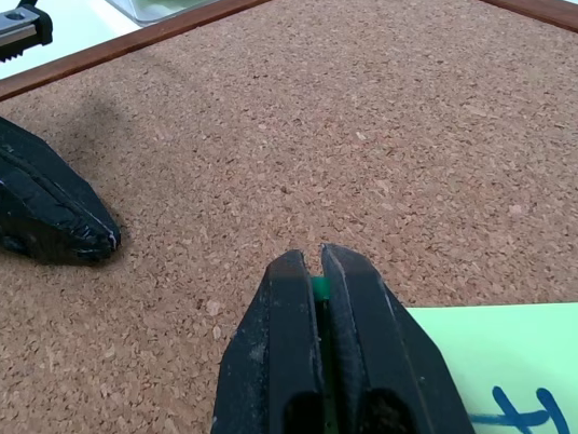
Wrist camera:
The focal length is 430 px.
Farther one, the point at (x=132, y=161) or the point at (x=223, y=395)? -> point at (x=132, y=161)
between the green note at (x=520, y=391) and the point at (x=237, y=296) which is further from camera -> point at (x=237, y=296)
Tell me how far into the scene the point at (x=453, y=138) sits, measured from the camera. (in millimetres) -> 139
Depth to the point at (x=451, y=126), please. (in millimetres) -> 143
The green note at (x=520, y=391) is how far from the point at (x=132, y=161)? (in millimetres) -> 132
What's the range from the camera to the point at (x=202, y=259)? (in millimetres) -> 116
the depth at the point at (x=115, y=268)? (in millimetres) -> 117
